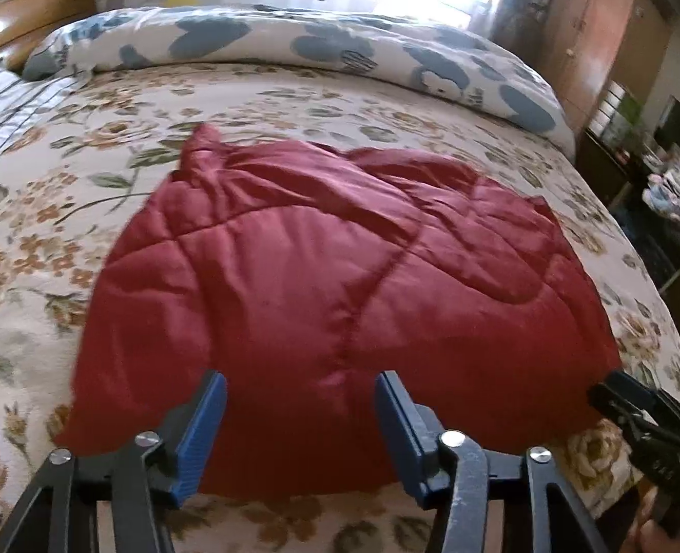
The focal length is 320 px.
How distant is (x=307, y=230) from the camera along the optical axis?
0.616 ft

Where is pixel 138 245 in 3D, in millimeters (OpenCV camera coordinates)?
(-117, -20, 158)

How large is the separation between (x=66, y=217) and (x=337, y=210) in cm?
32.9

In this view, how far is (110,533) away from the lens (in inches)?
4.22

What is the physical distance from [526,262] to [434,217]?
0.088 m

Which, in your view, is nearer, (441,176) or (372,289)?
(372,289)

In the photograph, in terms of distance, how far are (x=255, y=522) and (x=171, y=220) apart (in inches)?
7.84

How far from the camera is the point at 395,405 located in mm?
91

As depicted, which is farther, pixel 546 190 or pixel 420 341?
pixel 546 190

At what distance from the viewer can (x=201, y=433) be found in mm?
78

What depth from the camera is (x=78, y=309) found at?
20.8cm

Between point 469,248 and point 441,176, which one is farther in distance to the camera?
point 441,176

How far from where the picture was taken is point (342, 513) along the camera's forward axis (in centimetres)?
16.5

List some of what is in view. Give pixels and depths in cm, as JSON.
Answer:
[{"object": "red quilted garment", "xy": [315, 277], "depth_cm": 16.8}]

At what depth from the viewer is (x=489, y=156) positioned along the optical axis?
0.629 m

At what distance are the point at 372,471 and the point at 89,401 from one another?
146mm

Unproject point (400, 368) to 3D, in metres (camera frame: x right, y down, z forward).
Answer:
(0.031, 0.045, 0.152)

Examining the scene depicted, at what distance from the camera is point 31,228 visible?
24.4 cm
